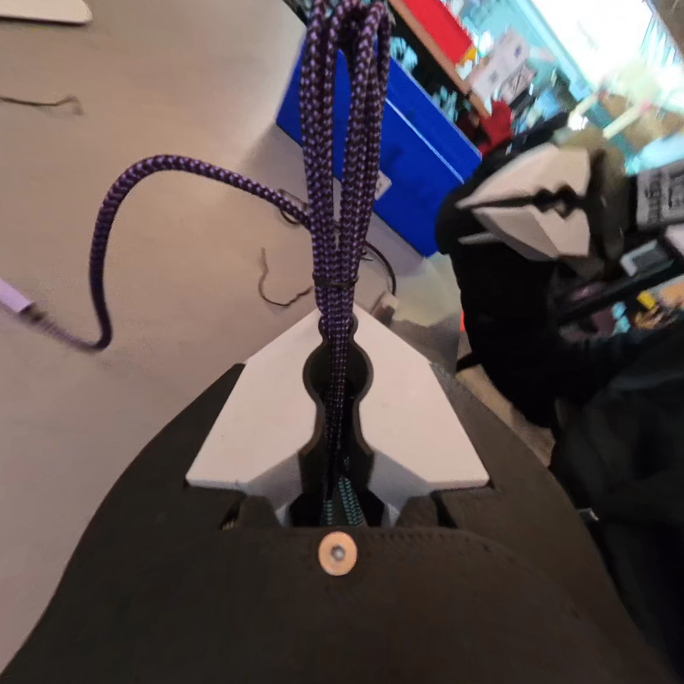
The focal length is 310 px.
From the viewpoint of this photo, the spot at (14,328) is 14.4 cm away.
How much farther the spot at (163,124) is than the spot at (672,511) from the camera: 5.5 cm.
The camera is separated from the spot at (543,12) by 453.2 cm.
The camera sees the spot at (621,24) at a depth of 447.5 cm.
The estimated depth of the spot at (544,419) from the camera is 39.0 cm.
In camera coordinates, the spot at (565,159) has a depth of 16.7 cm.
